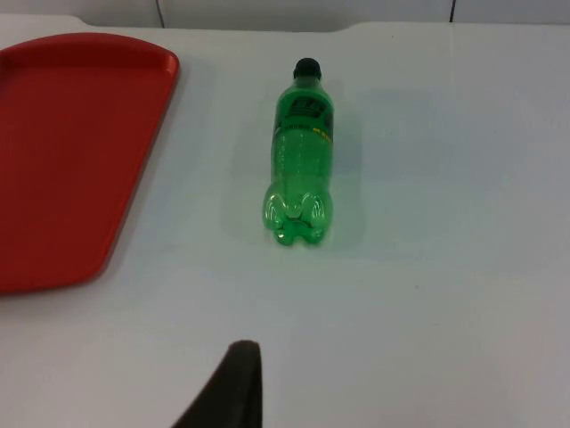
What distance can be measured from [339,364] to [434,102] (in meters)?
0.336

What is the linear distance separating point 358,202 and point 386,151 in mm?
79

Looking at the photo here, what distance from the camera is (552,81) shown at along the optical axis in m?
0.619

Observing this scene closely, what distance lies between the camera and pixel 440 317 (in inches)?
17.03

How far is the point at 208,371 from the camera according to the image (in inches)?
16.37

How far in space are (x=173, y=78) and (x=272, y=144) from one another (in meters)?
0.206

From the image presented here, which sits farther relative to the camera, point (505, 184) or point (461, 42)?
point (461, 42)

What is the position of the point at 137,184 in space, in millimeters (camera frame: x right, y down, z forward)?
(-148, -46, 550)

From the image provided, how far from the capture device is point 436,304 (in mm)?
441

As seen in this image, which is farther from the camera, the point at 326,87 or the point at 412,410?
the point at 326,87

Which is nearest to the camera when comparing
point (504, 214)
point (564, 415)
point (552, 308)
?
point (564, 415)

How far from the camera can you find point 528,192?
513mm

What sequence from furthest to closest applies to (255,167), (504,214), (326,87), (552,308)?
1. (326,87)
2. (255,167)
3. (504,214)
4. (552,308)

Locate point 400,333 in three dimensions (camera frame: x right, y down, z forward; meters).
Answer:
(0.091, 0.081, 0.426)

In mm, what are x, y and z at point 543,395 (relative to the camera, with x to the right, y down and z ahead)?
(184, 117, 388)

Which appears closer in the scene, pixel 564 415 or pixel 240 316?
pixel 564 415

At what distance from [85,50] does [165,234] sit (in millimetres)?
317

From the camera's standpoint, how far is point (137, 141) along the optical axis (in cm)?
59.4

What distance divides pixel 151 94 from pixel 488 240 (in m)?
0.412

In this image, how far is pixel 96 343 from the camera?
17.23 inches

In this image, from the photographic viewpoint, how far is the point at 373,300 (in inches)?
17.59

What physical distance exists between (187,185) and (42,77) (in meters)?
0.287

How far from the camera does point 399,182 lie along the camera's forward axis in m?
0.532
